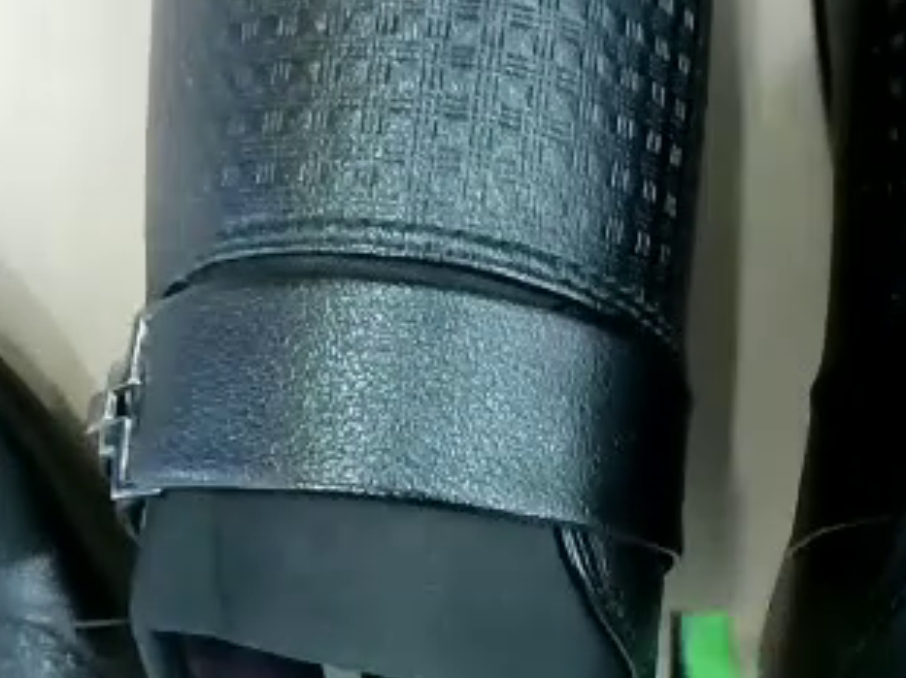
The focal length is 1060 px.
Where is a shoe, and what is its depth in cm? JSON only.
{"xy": [400, 403], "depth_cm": 10.5}
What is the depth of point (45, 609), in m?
0.190
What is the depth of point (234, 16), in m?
0.118
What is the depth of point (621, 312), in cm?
12.1
